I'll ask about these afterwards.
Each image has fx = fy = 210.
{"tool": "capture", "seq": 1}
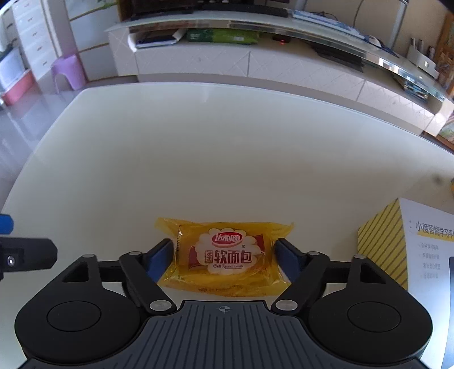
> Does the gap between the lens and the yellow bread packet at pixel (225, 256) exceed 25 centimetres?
no
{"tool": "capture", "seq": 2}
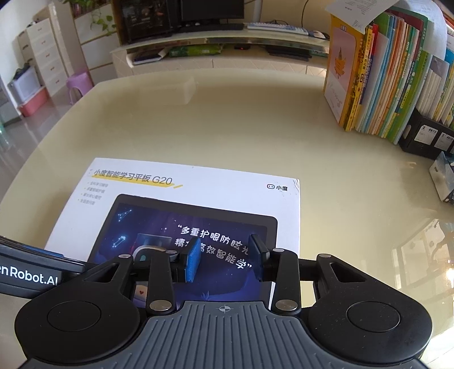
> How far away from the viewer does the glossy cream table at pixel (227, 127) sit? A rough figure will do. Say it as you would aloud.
thirty-seven centimetres
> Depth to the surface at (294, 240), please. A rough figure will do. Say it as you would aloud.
sixteen centimetres
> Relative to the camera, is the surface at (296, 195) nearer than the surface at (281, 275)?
no
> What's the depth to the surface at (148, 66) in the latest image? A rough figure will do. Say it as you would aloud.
one hundred twelve centimetres
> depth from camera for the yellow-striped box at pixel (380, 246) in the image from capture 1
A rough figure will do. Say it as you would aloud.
fourteen centimetres
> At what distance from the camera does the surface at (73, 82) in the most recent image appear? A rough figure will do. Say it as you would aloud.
one hundred twenty-seven centimetres
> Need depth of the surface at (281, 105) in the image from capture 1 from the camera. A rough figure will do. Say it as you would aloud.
twenty-eight centimetres
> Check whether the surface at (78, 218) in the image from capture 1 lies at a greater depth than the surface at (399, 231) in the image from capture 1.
yes
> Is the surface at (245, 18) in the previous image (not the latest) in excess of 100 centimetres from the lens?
no
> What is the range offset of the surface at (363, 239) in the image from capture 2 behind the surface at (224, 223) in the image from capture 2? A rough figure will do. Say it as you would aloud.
six centimetres
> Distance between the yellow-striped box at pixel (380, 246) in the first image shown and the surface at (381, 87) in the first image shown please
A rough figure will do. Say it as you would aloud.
one hundred one centimetres
